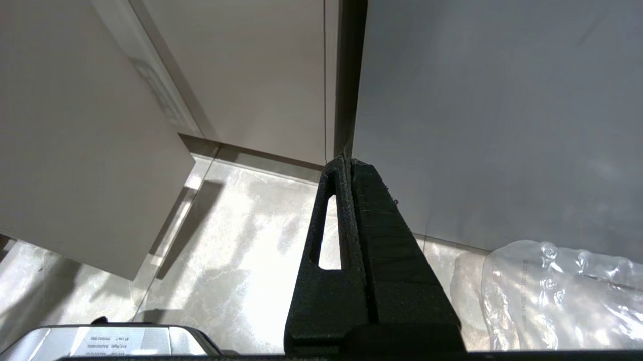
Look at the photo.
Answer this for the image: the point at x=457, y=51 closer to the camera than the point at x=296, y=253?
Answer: Yes.
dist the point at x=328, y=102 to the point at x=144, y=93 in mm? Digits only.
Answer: 360
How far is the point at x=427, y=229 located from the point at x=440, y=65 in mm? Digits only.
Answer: 428
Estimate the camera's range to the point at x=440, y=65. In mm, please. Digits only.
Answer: 320
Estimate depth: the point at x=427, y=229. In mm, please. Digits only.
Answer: 676
